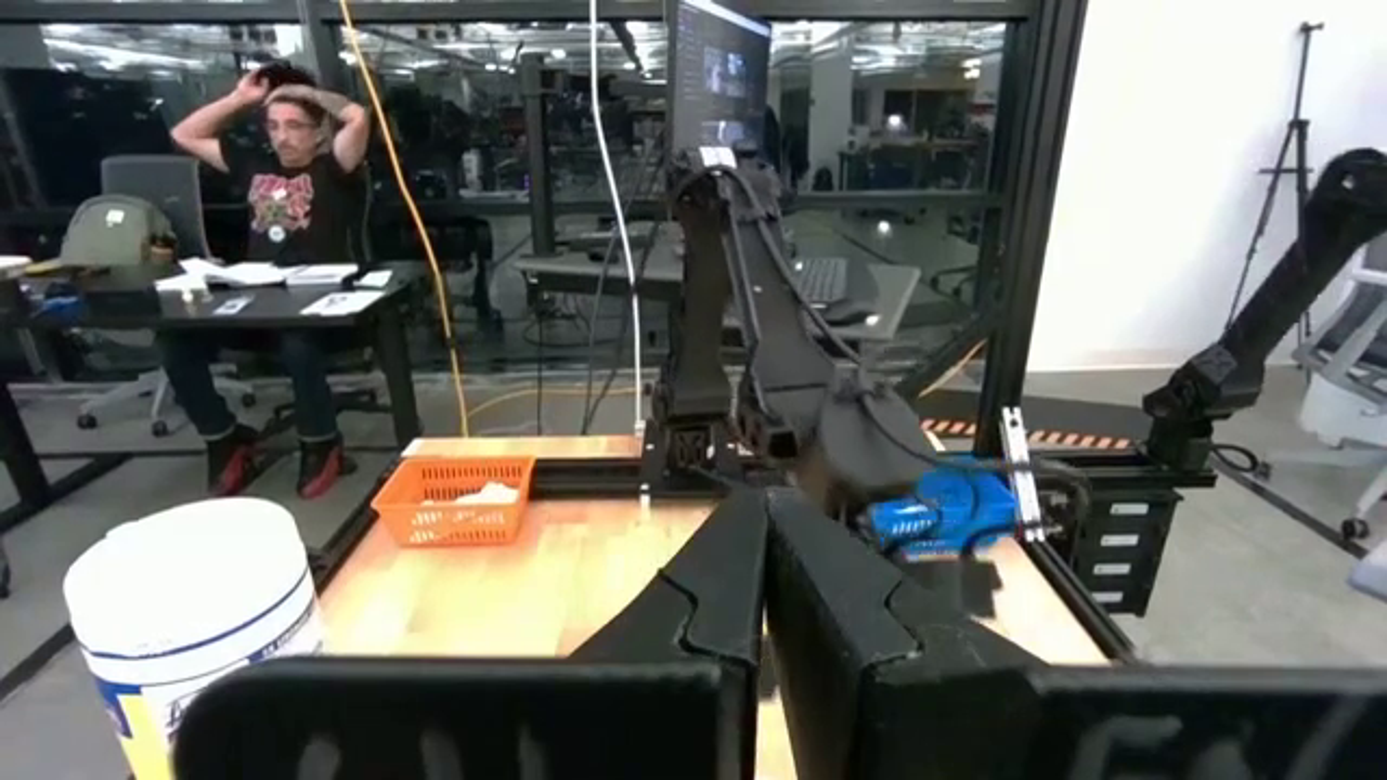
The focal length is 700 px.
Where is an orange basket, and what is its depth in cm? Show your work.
Location: (425, 518)
Endpoints: (373, 501), (525, 501)
Span in pixels = 525 - 373 = 152 px
True span ≈ 16.5 cm
Depth = focal length * true span / span in pixels = 700 * 16.5 / 152 = 76.0 cm
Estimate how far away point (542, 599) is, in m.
0.669
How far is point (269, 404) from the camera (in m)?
2.835
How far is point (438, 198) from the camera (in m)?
3.236
